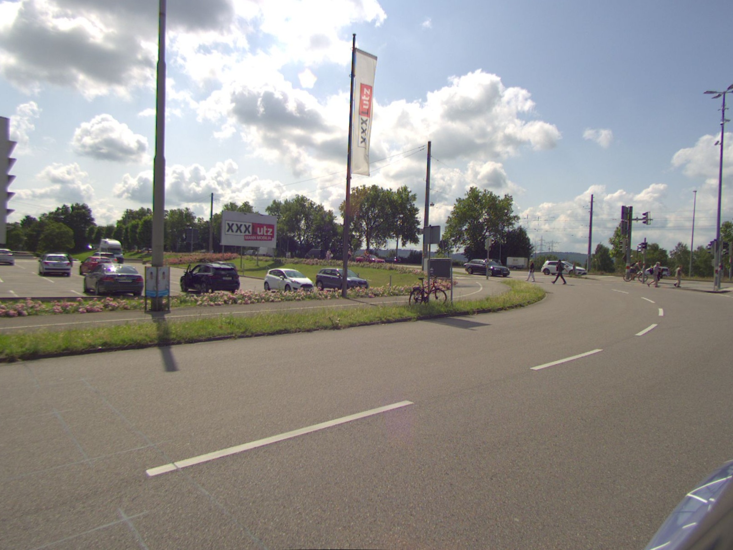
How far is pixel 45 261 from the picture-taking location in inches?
1181

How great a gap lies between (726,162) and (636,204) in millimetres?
6686

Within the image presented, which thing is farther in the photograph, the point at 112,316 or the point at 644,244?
the point at 644,244

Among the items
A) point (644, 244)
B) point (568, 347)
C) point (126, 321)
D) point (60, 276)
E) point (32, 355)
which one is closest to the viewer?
point (32, 355)

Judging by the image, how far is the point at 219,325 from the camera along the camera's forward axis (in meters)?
10.2

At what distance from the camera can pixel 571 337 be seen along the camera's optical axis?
10795 mm

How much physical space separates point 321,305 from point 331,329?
14.3 feet

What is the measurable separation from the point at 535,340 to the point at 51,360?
941 cm

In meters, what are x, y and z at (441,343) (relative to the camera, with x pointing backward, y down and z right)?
(-9.49, 1.36, 1.53)

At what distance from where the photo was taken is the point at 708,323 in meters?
13.7

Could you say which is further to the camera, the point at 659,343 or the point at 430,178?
the point at 430,178

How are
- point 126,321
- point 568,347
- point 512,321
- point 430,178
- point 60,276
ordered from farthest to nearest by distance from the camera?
point 430,178
point 60,276
point 512,321
point 126,321
point 568,347

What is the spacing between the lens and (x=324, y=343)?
30.5 ft

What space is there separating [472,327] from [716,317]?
8817 mm

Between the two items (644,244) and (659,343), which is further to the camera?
(644,244)

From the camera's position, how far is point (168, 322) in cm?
991

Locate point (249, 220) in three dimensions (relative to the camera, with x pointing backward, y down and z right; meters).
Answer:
(-58.25, -6.80, -15.27)

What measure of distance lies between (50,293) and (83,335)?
1460cm

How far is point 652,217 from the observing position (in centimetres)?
4391

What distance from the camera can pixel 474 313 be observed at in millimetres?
15955

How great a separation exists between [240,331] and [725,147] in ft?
133

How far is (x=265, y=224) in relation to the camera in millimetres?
60036

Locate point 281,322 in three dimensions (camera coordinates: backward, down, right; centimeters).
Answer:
(-1104, 113, -209)
